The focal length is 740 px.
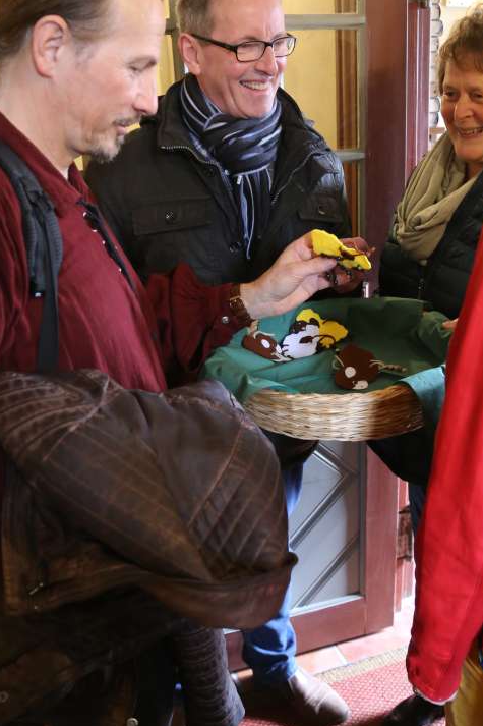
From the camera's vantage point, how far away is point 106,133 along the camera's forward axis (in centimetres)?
100

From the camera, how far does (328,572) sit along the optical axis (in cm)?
206

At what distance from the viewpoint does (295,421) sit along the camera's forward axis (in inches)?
43.3

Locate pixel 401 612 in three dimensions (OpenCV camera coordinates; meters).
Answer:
(0.48, 0.75, 2.22)

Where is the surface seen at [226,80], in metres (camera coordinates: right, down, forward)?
(-0.03, -0.55, 1.46)

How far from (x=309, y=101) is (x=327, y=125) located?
0.08m

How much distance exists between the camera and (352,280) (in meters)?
1.43

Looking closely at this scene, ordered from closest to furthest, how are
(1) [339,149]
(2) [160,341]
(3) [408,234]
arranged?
(2) [160,341] < (3) [408,234] < (1) [339,149]

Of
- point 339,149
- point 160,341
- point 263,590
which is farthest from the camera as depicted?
point 339,149

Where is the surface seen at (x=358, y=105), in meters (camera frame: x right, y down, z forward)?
(0.28, -0.62, 1.79)

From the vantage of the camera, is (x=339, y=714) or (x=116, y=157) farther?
(x=339, y=714)

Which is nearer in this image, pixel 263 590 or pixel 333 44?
pixel 263 590

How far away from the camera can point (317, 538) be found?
2.01 metres

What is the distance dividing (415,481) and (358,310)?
359mm

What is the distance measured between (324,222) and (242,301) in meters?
0.33

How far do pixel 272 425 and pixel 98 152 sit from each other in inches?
18.4

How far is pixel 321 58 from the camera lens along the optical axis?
1789mm

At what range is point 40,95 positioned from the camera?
936 millimetres

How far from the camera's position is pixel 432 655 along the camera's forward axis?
0.88 meters

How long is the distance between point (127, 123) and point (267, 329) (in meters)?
0.50

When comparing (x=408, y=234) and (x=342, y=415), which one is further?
(x=408, y=234)

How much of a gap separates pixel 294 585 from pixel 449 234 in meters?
1.07

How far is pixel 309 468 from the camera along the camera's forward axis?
1.95 m
